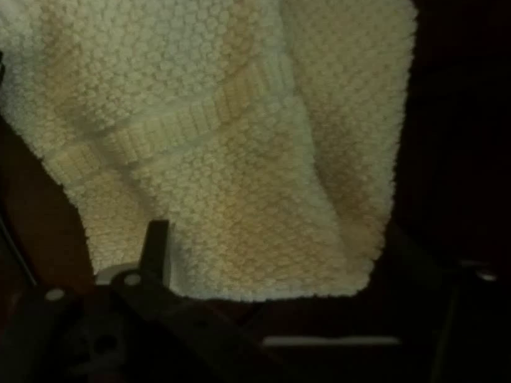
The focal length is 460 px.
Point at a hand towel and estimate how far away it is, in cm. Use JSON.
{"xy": [200, 137], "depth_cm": 16.9}
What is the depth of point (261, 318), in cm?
26.4
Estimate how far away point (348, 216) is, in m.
0.170
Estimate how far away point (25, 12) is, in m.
0.162
